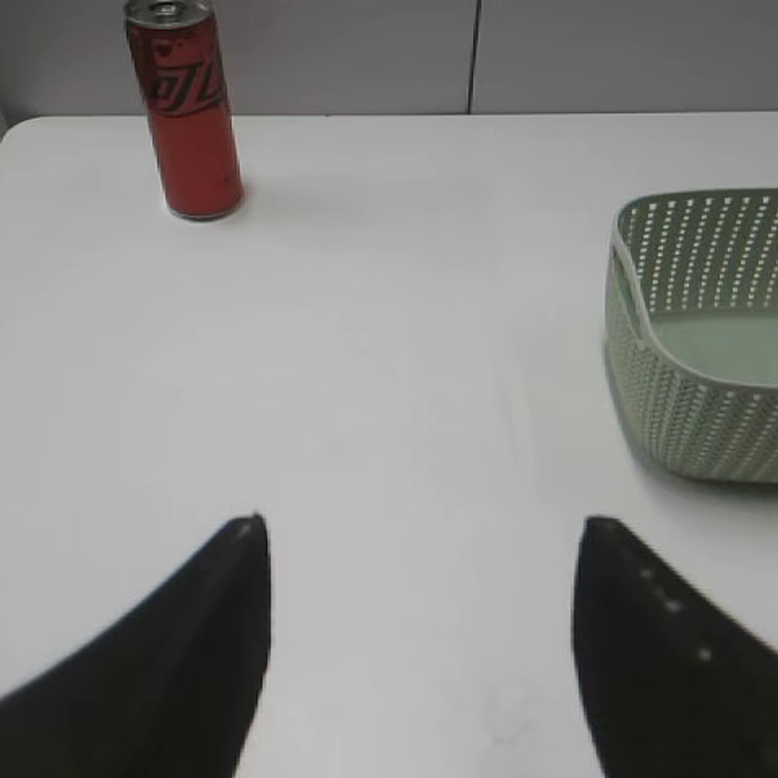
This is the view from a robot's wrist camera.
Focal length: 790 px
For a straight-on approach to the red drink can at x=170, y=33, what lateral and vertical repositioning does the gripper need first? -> Left by 14.1 centimetres, then up by 8.7 centimetres.
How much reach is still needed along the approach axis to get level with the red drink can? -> Approximately 40.7 centimetres.
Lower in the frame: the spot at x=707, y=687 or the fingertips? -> The spot at x=707, y=687.
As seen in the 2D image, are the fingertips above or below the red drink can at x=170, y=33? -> Below.
